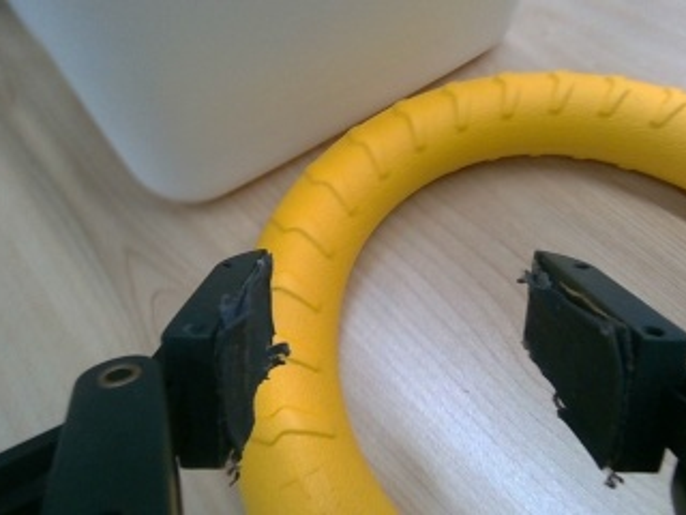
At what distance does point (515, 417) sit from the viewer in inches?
7.15

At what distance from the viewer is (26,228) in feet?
0.77

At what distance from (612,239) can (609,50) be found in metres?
0.15

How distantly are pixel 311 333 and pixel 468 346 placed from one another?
7.1 cm

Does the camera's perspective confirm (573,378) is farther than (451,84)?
No

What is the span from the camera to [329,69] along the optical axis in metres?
0.21

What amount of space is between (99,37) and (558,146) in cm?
20.3

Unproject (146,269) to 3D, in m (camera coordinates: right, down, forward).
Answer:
(-0.092, 0.006, 0.222)

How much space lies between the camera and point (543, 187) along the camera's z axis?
237mm

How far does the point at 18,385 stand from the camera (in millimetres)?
196

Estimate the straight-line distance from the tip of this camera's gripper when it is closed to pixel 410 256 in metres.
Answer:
0.11

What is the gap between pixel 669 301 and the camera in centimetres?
20.3

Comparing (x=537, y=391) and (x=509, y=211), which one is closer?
(x=537, y=391)

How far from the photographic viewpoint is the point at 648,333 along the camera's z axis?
67 millimetres

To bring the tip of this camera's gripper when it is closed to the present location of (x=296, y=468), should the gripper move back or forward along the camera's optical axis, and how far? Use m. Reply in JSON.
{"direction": "forward", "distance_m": 0.031}

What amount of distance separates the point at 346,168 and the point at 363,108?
0.06 meters

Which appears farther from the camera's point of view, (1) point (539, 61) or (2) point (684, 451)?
(1) point (539, 61)

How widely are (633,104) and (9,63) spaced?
362mm

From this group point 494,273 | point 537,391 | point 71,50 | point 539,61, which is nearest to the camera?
point 71,50

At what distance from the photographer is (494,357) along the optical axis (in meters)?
0.19

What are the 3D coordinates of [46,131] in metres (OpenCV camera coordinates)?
(-0.169, -0.072, 0.270)

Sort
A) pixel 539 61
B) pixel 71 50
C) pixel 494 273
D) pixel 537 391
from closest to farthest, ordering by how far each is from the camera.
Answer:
pixel 71 50 < pixel 537 391 < pixel 494 273 < pixel 539 61

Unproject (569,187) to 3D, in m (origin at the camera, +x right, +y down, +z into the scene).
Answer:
(0.117, -0.036, 0.236)

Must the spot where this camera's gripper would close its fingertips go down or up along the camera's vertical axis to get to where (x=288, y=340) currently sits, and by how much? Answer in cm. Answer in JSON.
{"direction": "down", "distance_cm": 2.2}

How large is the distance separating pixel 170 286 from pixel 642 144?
231 mm

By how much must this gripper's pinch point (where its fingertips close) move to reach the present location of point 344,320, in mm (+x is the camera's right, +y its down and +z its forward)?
(-12, 21, 93)

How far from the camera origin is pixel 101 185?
24.8 centimetres
